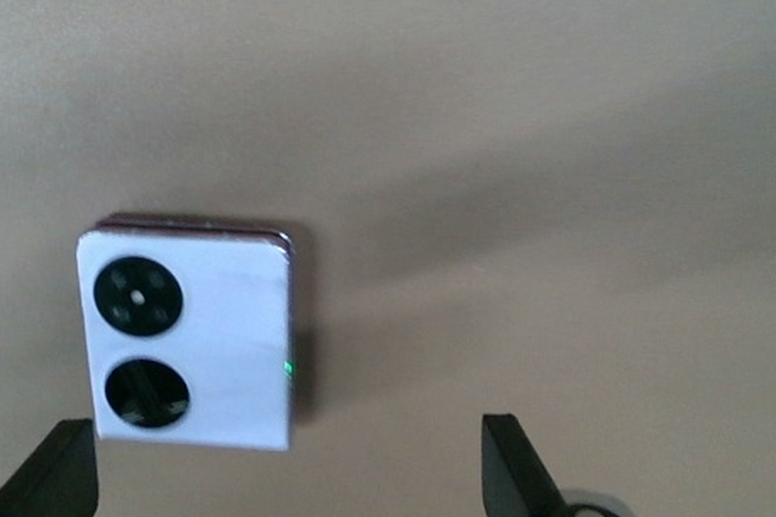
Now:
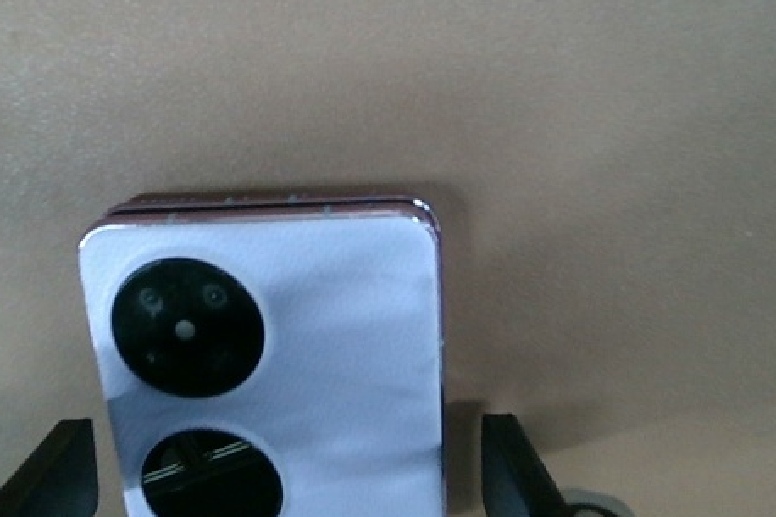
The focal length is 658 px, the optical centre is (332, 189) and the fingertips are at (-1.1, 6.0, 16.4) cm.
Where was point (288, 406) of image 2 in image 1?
[196, 349]
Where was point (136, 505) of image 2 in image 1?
[100, 401]
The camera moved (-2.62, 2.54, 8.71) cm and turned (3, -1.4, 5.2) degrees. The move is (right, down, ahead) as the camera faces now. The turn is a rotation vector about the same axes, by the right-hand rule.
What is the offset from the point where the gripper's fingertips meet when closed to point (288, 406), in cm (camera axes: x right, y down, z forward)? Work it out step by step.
In image 1: (196, 349)
Lens distortion: small
Without the rotation = (196, 349) rotated by (-3, 1.4, -5.2) degrees = (228, 396)
Shift in x = 228 - 288 = -60 px
Pixels from centre = 228 - 332 = -104 px
Depth = (focal length * move right - pixels from centre * move ahead) / shift = (658 * (-2.62) - (-104) * 8.71) / (-60) = (-1723.96 - (-905.84)) / (-60) = -818.12 / (-60) = 13.6 cm
Right of the camera = (x - centre x) * depth / focal length = (288 - 332) * 13.6 / 658 = -0.9 cm
Down from the camera = (y - centre y) * depth / focal length = (406 - 189) * 13.6 / 658 = 4.5 cm
From the fingertips = (right, down, depth) - fingertips = (-0.9, 4.5, 13.6) - (-1.1, 6.0, 16.4) = (0.2, -1.5, -2.8) cm
If I closed now, would that point be between the fingertips? maybe
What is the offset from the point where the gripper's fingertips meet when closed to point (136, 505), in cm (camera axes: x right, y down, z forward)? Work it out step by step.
In image 1: (100, 401)
Lens distortion: small
Without the rotation = (100, 401) rotated by (-3, 1.4, -5.2) degrees = (136, 458)
Shift in y = 458 - 505 = -47 px
Pixels from centre = 458 - 189 = 269 px
Depth = (focal length * move down - pixels from centre * move ahead) / shift = (658 * 2.54 - 269 * 8.71) / (-47) = (1671.32 - 2342.99) / (-47) = -671.67 / (-47) = 14.3 cm
Right of the camera = (x - centre x) * depth / focal length = (136 - 332) * 14.3 / 658 = -4.3 cm
Down from the camera = (y - centre y) * depth / focal length = (505 - 189) * 14.3 / 658 = 6.9 cm
From the fingertips = (right, down, depth) - fingertips = (-4.3, 6.9, 14.3) - (-1.1, 6.0, 16.4) = (-3.2, 0.9, -2.1) cm
If I closed now, would that point be between the fingertips? maybe
